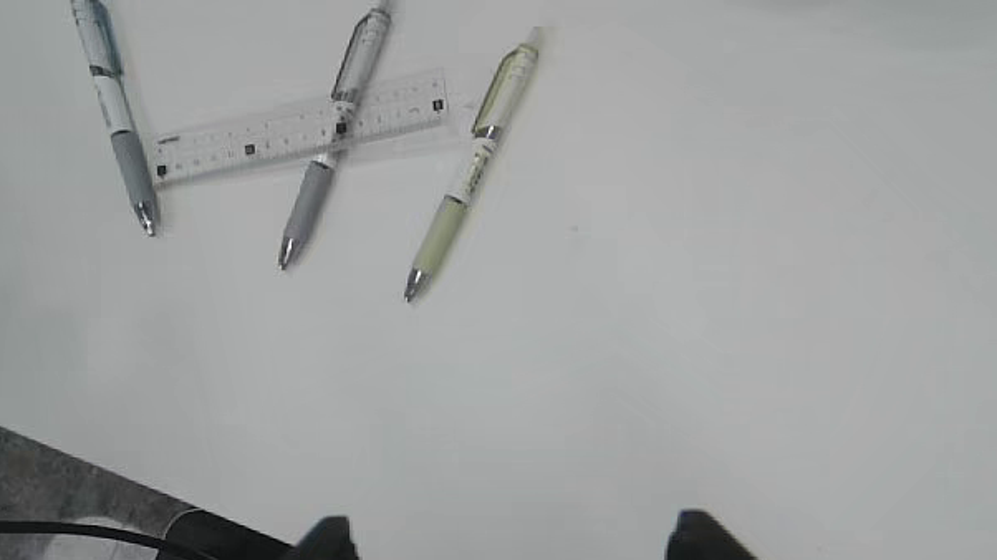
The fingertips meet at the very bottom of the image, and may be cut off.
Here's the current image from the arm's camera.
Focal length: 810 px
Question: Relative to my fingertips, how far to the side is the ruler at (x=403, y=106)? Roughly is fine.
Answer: 2 inches left.

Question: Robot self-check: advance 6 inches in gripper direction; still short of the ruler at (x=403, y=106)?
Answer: Yes.

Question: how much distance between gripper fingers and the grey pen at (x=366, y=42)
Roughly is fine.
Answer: 14 inches.

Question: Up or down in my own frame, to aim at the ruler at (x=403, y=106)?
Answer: Up.

